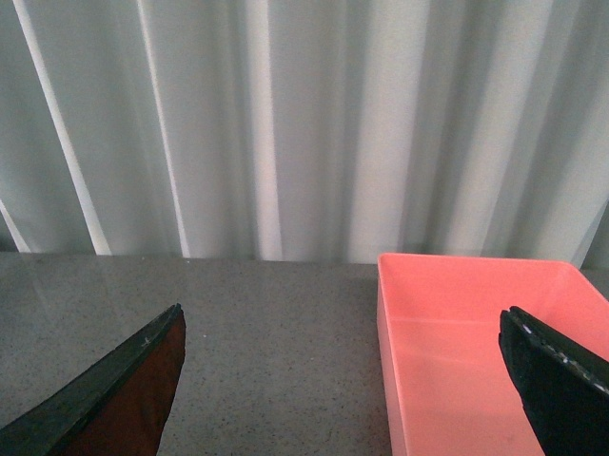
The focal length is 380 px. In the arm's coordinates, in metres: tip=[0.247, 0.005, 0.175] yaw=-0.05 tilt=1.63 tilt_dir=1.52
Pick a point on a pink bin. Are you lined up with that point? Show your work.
Pink bin: pixel (453, 399)
Where the gripper would land if it went straight down: below the picture
Error right in the picture: about 0.154 m
Error up in the picture: about 0.217 m
Picture right, in the arm's axes = (cos(yaw), sin(yaw)) = (cos(-0.05), sin(-0.05)) = (0.999, -0.050)
Picture up, in the arm's axes = (-sin(yaw), cos(yaw)) = (0.050, 0.999)
Move = error right * picture right + error up * picture up = 0.154 * (0.999, -0.050) + 0.217 * (0.050, 0.999) = (0.165, 0.209) m
Goal = tip + move = (0.247, 0.005) + (0.165, 0.209) = (0.412, 0.214) m
Distance to move = sqrt(0.165^2 + 0.209^2) = 0.266 m
Lined up (within 0.02 m)? 0.266 >= 0.02, so no
